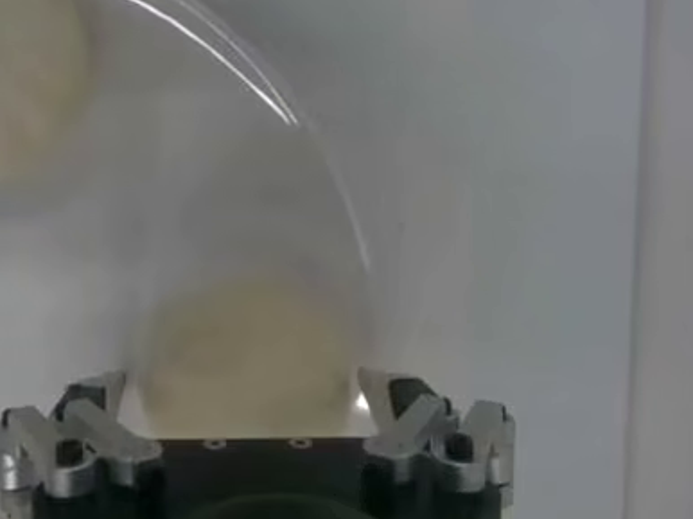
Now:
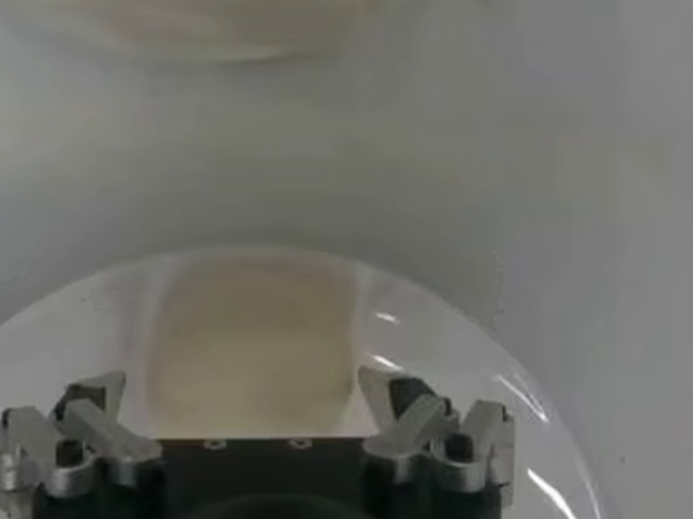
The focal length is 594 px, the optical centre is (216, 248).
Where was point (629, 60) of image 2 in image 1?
out of view
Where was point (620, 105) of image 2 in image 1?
out of view
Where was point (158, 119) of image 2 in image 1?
out of view
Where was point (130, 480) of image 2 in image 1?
on the gripper
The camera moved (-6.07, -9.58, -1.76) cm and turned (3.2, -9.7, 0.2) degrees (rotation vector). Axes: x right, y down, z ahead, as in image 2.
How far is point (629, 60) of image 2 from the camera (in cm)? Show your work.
In image 1: out of view, so can't triangulate
Depth by eye ≈ 27.7 cm
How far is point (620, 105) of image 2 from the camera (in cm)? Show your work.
In image 1: out of view, so can't triangulate
Depth by eye ≈ 27.5 cm
